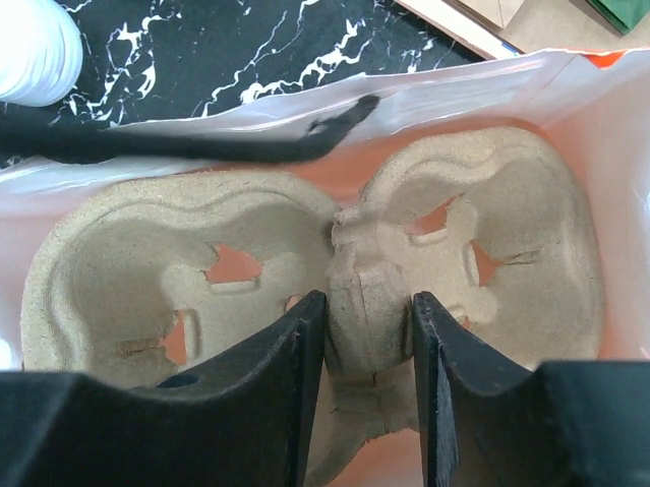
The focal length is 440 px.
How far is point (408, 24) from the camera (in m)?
0.34
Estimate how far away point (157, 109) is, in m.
0.36
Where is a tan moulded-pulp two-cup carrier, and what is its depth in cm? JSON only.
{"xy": [466, 224], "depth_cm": 17.2}
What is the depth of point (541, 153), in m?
0.15
